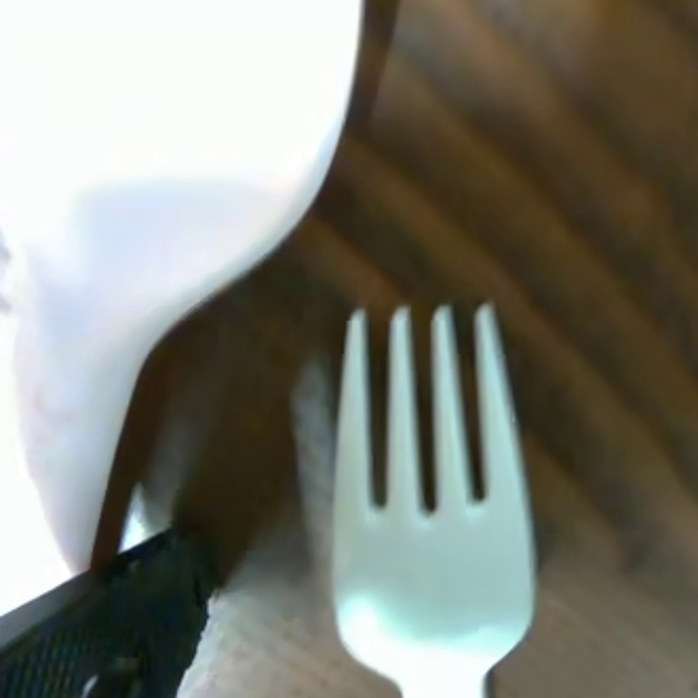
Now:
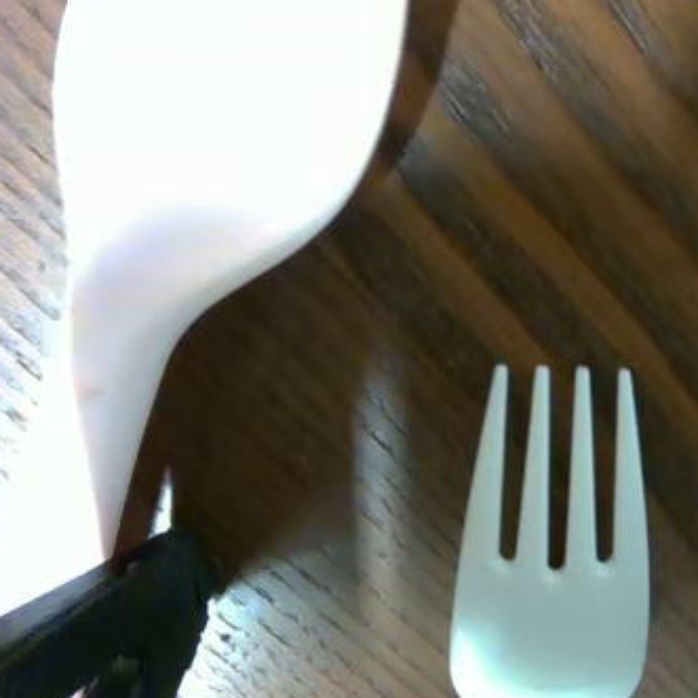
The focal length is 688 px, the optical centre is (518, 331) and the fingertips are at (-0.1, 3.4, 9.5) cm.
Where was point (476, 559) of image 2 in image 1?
[349, 513]
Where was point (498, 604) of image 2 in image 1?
[379, 557]
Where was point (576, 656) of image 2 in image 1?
[460, 602]
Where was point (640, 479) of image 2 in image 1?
[507, 415]
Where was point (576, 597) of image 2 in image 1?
[453, 541]
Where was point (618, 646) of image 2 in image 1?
[500, 588]
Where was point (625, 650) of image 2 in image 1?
[507, 592]
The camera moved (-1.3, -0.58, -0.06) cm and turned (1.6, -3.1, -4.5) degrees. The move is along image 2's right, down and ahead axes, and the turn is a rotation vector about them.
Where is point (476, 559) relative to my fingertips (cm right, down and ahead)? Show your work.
In image 1: (349, 513)
Lens distortion: small
Without the rotation = (349, 513) rotated by (-1.6, 3.1, 4.5) degrees = (372, 519)
Disparity in x = 372 − 476 = -104 px
Pixels from centre = 372 − 518 = -146 px
Depth = (focal length × move right − pixels from centre × move ahead) ÷ disparity = (688 × (-1.3) − (-146) × (-0.06)) ÷ (-104) = (-894.4 − 8.76) ÷ (-104) = -903.16 ÷ (-104) = 8.7 cm
Right of the camera = (x − centre x) × depth ÷ focal length = (476 − 518) × 8.7 ÷ 688 = -0.5 cm
Down from the camera = (y − centre y) × depth ÷ focal length = (559 − 331) × 8.7 ÷ 688 = 2.9 cm
Offset = (right, down, depth) − fingertips = (-0.5, 2.9, 8.7) − (-0.1, 3.4, 9.5) = (-0.4, -0.5, -0.8) cm
Between the fingers? yes
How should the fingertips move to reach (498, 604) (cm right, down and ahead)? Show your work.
In image 1: (379, 557)
Lens distortion: small
Without the rotation = (379, 557) rotated by (-1.6, 3.1, 4.5) degrees = (398, 566)
Disparity in x = 398 − 498 = -100 px
Pixels from centre = 398 − 518 = -120 px
Depth = (focal length × move right − pixels from centre × move ahead) ÷ disparity = (688 × (-1.3) − (-120) × (-0.06)) ÷ (-100) = (-894.4 − 7.2) ÷ (-100) = -901.6 ÷ (-100) = 9.0 cm
Right of the camera = (x − centre x) × depth ÷ focal length = (498 − 518) × 9.0 ÷ 688 = -0.3 cm
Down from the camera = (y − centre y) × depth ÷ focal length = (604 − 331) × 9.0 ÷ 688 = 3.6 cm
Offset = (right, down, depth) − fingertips = (-0.3, 3.6, 9.0) − (-0.1, 3.4, 9.5) = (-0.2, 0.2, -0.5) cm
Between the fingers? yes
